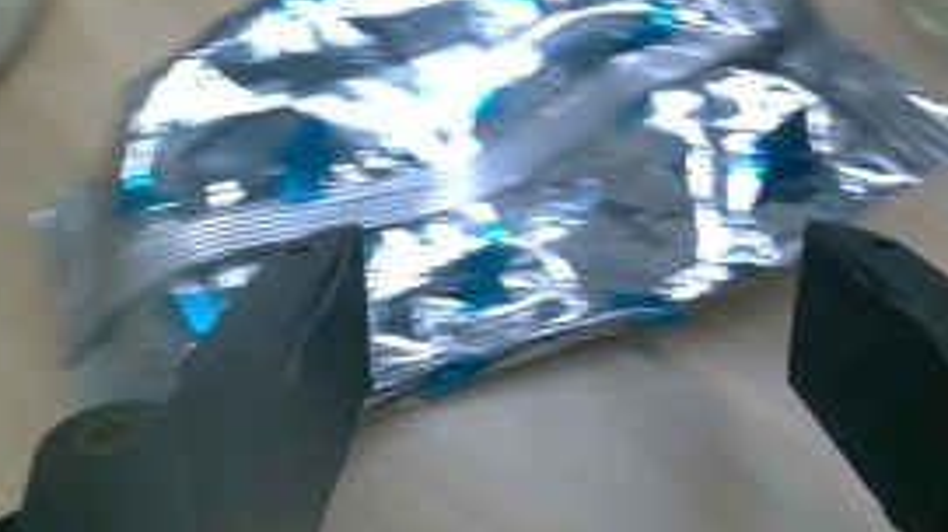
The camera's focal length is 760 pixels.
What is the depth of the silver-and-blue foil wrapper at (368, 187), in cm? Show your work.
Physical size ≈ 17.4 cm
Endpoints: (61, 278), (850, 46)
Apparent size = √((850 - 61)² + (278 - 46)²) = 822 px
Distance = focal length · physical size / apparent size = 760 · 17.4 / 822 = 16.1 cm
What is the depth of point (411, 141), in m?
0.155
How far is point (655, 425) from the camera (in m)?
0.135
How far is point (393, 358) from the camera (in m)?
0.130
